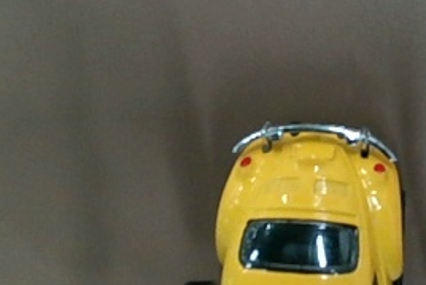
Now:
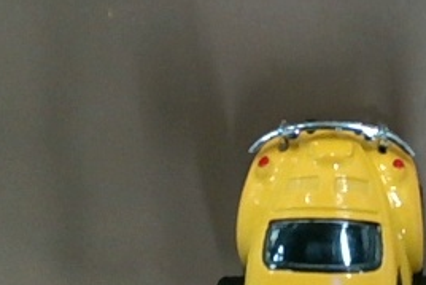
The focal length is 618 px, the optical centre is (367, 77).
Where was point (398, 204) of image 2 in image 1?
moved
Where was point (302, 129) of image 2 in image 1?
moved
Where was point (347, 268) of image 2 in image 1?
moved
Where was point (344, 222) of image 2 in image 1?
moved
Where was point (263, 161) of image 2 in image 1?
moved
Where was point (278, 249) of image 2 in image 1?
moved
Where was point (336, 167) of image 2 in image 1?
moved
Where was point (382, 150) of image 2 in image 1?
moved
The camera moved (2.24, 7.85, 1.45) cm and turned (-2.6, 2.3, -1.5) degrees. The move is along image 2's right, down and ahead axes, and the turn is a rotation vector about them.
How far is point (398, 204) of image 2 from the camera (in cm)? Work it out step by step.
Same point in image 1: it moved, so can't triangulate
Estimated depth ≈ 14.2 cm
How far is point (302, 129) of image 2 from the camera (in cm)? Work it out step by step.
Same point in image 1: it moved, so can't triangulate
Estimated depth ≈ 15.0 cm
